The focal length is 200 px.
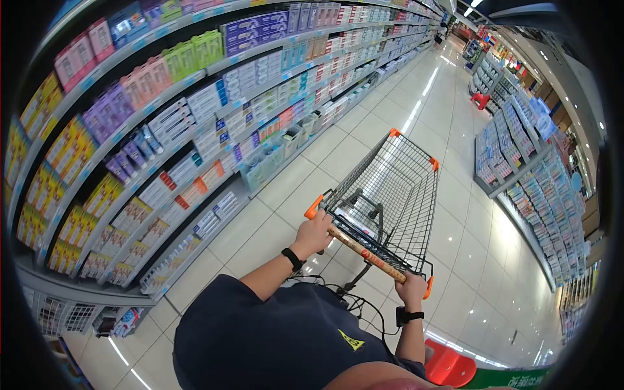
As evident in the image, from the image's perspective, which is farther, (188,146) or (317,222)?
(188,146)

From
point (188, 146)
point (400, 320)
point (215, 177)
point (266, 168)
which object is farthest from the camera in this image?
point (266, 168)

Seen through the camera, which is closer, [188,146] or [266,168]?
[188,146]

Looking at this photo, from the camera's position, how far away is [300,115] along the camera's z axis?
62.20 inches

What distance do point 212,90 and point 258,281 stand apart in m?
0.79

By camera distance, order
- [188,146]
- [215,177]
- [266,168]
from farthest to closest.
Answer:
[266,168] > [215,177] > [188,146]

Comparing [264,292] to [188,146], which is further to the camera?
[188,146]

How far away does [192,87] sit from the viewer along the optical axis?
0.64 meters

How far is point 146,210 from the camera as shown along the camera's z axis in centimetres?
76.4

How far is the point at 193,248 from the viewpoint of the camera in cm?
118.2

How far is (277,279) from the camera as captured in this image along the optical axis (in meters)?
0.45

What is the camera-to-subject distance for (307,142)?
5.957ft

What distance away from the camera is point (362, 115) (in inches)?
99.20

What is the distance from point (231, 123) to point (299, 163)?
0.89m

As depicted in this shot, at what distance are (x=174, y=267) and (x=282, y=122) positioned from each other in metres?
1.32

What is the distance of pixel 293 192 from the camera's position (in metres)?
1.72

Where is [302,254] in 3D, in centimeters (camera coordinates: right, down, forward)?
(-1.3, 17.8, 49.9)

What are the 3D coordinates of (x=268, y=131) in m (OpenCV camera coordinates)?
(-0.280, -0.388, 1.362)

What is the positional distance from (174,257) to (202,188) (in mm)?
488

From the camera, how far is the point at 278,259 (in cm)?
47.5

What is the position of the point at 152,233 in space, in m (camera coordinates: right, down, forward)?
(-0.922, 0.284, 0.897)

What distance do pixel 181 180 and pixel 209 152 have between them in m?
0.21

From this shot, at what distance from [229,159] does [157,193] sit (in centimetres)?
54.5
